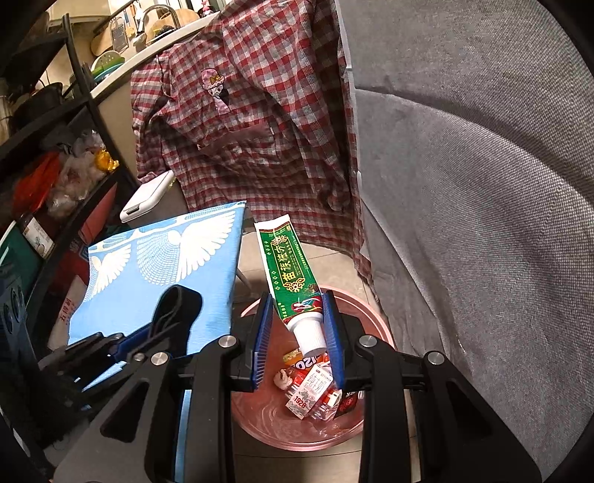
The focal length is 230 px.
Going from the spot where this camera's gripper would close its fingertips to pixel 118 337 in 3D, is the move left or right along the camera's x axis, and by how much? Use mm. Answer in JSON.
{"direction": "left", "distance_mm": 135}

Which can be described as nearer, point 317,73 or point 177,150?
point 317,73

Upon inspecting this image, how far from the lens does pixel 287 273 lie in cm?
13.8

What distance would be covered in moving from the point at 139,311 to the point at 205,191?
58.2cm

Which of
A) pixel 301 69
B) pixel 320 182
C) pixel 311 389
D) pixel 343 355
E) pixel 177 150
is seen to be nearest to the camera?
pixel 343 355

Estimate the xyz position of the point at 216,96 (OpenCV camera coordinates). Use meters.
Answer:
(-0.221, -0.405, 0.505)

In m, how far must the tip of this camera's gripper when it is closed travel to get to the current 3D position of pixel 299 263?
0.03

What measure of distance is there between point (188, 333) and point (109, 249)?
1.783 ft

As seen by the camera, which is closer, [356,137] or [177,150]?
[356,137]

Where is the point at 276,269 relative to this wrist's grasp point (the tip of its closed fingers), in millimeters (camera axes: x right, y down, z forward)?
(-14, -21, 12)

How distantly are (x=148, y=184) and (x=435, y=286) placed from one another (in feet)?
2.96

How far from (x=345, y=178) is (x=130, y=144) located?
2.645 ft

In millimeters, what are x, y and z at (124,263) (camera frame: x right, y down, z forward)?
(-417, 48, 434)

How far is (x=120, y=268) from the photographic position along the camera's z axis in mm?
425

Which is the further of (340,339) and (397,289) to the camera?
(397,289)

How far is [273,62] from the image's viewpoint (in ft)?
1.07

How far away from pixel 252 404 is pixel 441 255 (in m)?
0.35

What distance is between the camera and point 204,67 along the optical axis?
1.460 ft

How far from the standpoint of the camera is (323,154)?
40.3cm

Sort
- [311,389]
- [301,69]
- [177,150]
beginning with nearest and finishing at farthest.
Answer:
1. [301,69]
2. [311,389]
3. [177,150]

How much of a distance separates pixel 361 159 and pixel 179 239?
0.39 m

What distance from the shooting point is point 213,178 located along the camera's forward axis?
2.577ft

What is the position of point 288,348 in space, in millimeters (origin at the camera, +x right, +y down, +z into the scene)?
(-17, 220, 443)

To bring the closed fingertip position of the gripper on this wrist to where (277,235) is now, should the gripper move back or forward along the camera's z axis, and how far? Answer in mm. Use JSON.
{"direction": "forward", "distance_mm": 34}

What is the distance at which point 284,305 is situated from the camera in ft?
0.40

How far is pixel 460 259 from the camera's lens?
0.440 ft

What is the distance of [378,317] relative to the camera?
286mm
